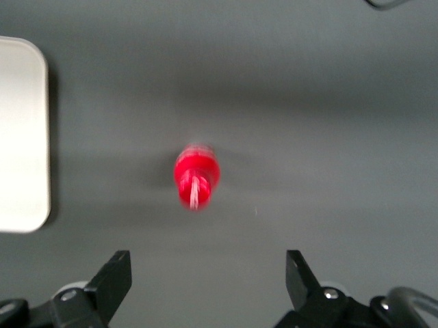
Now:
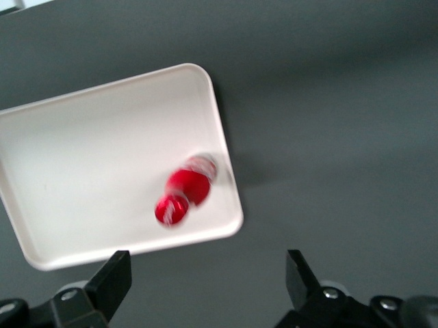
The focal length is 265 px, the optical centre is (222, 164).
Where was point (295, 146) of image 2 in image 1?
[112, 152]
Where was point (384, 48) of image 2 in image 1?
[212, 93]
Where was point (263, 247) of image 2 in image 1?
[59, 239]
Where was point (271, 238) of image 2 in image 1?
[69, 232]
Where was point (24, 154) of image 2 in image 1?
out of view
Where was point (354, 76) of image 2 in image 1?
[181, 107]
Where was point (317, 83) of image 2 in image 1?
[146, 102]
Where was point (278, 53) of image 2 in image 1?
[118, 62]
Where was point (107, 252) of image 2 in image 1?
out of view
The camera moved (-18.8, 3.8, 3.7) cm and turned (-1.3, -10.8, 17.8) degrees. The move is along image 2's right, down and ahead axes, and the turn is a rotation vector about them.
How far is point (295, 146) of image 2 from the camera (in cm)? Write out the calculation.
In image 1: (112, 152)
Lens distortion: small
Without the rotation = (112, 152) rotated by (1.3, 10.8, -17.8) degrees = (167, 172)
Disparity in x = 167 − 295 = -128 px
Pixels from centre = 167 − 222 = -55 px
Depth = (focal length × move right − pixels from centre × move ahead) ÷ disparity = (265 × (-18.8) − (-55) × 3.7) ÷ (-128) = (-4982 − (-203.5)) ÷ (-128) = -4778.5 ÷ (-128) = 37.3 cm
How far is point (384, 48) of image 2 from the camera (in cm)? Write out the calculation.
In image 1: (212, 93)
Lens distortion: small
Without the rotation = (212, 93) rotated by (1.3, 10.8, -17.8) degrees = (239, 85)
Disparity in x = 239 − 384 = -145 px
Pixels from centre = 239 − 222 = 17 px
Depth = (focal length × move right − pixels from centre × move ahead) ÷ disparity = (265 × (-18.8) − 17 × 3.7) ÷ (-145) = (-4982 − 62.9) ÷ (-145) = -5044.9 ÷ (-145) = 34.8 cm
